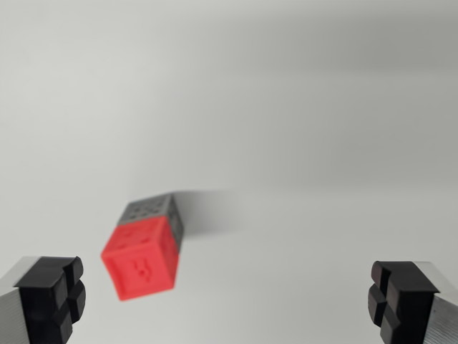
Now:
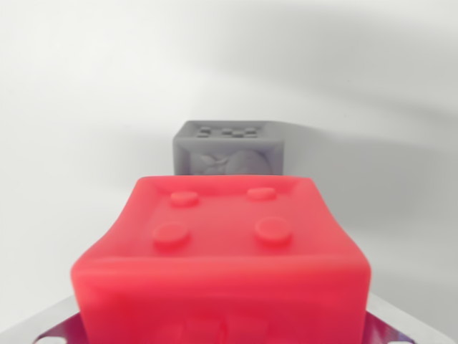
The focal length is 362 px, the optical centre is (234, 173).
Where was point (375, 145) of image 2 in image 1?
[226, 191]
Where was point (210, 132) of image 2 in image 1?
[138, 209]
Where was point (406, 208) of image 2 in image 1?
[254, 217]
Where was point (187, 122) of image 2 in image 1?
[128, 204]
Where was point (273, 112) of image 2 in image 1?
[169, 189]
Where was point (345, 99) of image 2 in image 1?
[203, 174]
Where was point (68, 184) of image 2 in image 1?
[79, 248]
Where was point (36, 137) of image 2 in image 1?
[57, 229]
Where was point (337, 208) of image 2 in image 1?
[219, 225]
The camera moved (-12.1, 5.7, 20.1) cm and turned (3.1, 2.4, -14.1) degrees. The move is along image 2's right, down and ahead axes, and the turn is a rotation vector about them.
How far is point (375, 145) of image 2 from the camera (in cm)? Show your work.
In image 1: (226, 191)
Lens distortion: small
With the camera's turn undone = (226, 191) rotated by (-3.1, -2.4, 14.1) degrees = (204, 206)
Disparity in x = 204 - 375 = -171 px
Pixels from centre = 204 - 234 = -30 px
Depth = (focal length * move right - pixels from centre * move ahead) / disparity = (362 * (-12.1) - (-30) * 20.1) / (-171) = (-4380.2 - (-603)) / (-171) = -3777.2 / (-171) = 22.1 cm
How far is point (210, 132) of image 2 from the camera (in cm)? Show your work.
In image 1: (138, 209)
Lens distortion: small
With the camera's turn undone = (138, 209) rotated by (-3.1, -2.4, 14.1) degrees = (113, 202)
Disparity in x = 113 - 210 = -97 px
Pixels from centre = 113 - 234 = -121 px
Depth = (focal length * move right - pixels from centre * move ahead) / disparity = (362 * (-12.1) - (-121) * 20.1) / (-97) = (-4380.2 - (-2432.1)) / (-97) = -1948.1 / (-97) = 20.1 cm
